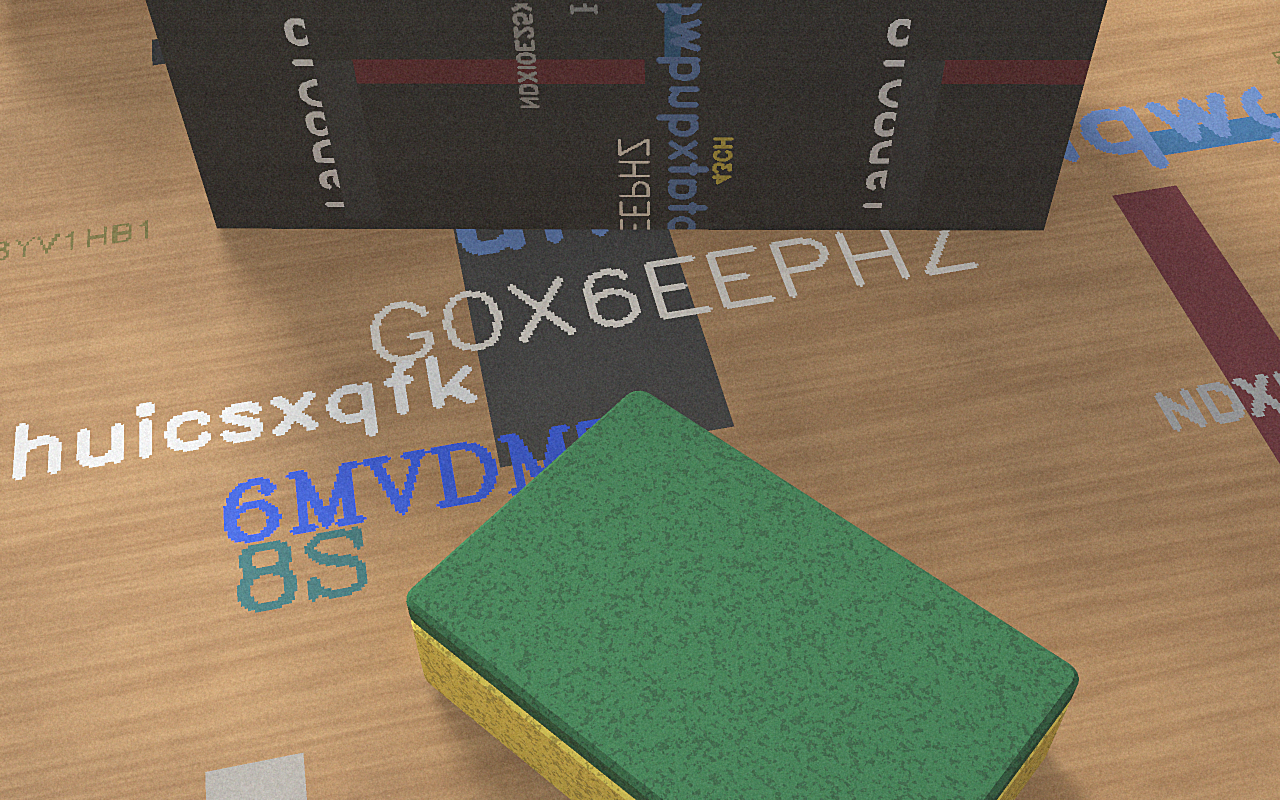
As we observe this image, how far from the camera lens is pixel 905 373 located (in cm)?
31.4

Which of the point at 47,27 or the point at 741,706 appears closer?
the point at 741,706

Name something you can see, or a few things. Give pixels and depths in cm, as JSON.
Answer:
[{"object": "sponge", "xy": [723, 637], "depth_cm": 24.1}]

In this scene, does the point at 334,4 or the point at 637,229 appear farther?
the point at 637,229

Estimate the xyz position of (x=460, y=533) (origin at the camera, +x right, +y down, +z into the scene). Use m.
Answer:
(-0.035, 0.026, 0.288)

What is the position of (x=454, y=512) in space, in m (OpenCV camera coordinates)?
(-0.037, 0.022, 0.291)

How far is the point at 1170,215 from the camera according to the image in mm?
344

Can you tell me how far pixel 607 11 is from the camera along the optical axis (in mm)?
296

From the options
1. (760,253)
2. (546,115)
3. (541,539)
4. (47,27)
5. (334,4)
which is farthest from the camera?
(47,27)

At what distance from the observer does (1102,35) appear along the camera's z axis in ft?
1.275

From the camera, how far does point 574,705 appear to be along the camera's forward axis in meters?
0.233

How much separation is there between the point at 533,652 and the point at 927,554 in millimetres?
86

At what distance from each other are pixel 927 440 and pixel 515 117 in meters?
0.111

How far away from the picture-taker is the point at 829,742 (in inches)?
9.01

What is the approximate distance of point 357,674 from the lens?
0.268 metres

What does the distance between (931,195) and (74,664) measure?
20.4 centimetres

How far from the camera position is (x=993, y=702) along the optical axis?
0.764 feet

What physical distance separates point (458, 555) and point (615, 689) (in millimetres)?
37
